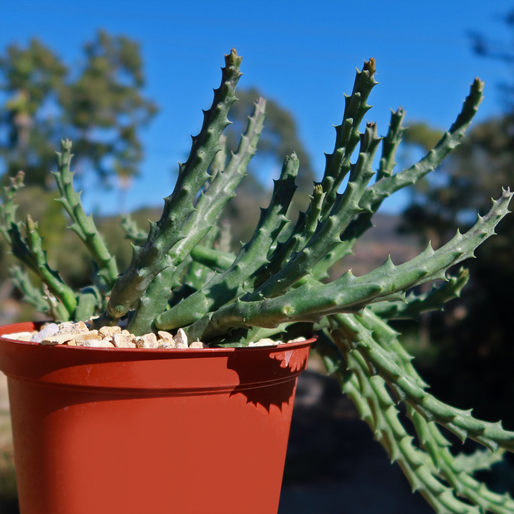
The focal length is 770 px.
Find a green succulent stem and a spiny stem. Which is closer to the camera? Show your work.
Green succulent stem: at (176, 203), depth ≈ 34.3 cm
Spiny stem: at (82, 219), depth ≈ 40.9 cm
Comparison: 34.3 < 40.9
Closer to the camera: green succulent stem
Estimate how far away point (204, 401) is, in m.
0.344
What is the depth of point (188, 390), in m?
0.339
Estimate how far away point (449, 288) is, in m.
0.412
